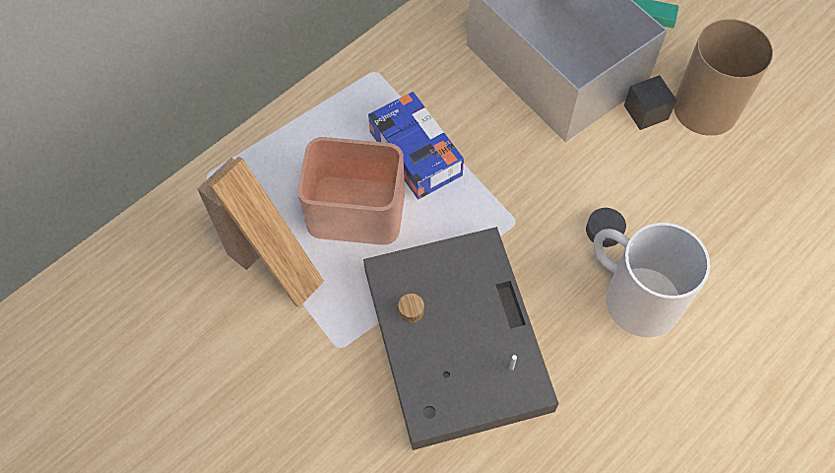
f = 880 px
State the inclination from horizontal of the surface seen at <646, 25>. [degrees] 90
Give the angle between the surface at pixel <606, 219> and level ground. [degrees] 0
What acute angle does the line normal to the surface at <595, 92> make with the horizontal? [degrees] 0
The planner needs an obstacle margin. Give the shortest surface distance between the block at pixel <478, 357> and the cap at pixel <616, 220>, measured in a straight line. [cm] 10.5
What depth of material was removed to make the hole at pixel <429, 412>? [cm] 0.6
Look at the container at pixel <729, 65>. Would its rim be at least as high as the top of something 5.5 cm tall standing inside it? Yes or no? yes
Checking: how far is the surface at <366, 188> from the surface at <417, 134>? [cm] 8.9
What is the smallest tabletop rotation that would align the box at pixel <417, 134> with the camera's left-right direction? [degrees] 58
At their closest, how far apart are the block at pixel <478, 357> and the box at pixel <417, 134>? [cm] 7.4
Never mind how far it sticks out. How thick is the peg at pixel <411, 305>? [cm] 2.7
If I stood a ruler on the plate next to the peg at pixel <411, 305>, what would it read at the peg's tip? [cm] 1.6
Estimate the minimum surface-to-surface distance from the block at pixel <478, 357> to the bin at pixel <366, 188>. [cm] 2.6
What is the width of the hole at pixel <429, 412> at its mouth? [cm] 1.3
